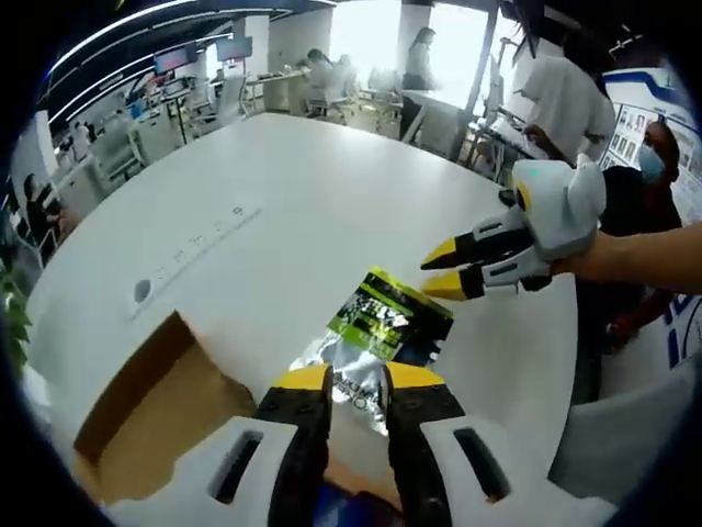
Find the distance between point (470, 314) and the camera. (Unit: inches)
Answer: Depth: 10.4 inches.
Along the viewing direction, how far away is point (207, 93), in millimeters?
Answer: Close to 2772 millimeters.
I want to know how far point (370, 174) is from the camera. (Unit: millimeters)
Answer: Maybe 459 millimeters.
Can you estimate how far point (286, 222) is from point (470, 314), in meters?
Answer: About 0.292 meters apart.
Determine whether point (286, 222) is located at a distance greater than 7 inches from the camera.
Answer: Yes
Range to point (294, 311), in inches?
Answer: Its depth is about 9.8 inches.
